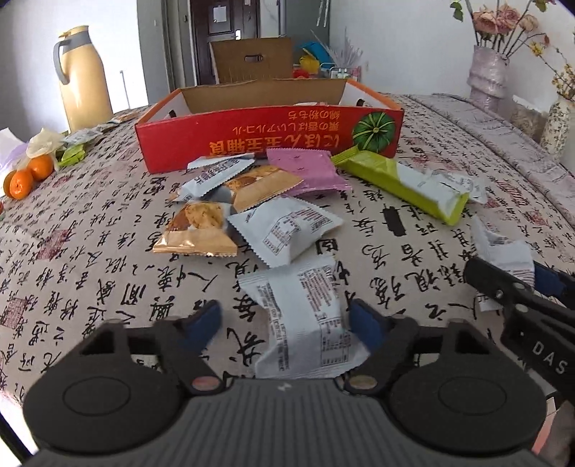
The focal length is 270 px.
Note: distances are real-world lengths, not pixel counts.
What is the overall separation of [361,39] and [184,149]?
6.985 ft

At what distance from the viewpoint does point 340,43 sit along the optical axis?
6.908 ft

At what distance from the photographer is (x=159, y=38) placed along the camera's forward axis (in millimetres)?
2298

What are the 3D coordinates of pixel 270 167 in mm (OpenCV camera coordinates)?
(-14, -64, 232)

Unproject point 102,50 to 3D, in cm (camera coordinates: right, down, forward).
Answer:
(-188.1, -194.8, 174.2)

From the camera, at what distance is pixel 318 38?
7.891ft

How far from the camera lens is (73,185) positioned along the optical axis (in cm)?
30.8

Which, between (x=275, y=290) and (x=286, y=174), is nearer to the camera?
(x=275, y=290)

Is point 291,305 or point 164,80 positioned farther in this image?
point 164,80

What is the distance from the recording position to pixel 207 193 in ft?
0.727

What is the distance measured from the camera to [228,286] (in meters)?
0.182

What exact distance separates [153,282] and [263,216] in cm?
9.6

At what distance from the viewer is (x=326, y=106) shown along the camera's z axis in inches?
10.76

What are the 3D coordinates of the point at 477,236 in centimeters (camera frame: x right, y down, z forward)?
(12.6, -0.2, 14.3)

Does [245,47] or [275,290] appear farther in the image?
[245,47]

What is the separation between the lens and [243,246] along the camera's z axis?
0.210 meters

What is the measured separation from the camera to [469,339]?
73 mm

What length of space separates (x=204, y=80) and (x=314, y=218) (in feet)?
16.069

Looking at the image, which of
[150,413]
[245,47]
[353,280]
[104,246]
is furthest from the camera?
[245,47]

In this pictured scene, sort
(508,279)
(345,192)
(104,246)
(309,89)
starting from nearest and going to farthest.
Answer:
(508,279) < (104,246) < (345,192) < (309,89)

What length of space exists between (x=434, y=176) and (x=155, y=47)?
332.4 centimetres

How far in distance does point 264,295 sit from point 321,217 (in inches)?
3.41

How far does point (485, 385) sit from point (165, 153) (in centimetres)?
34.2
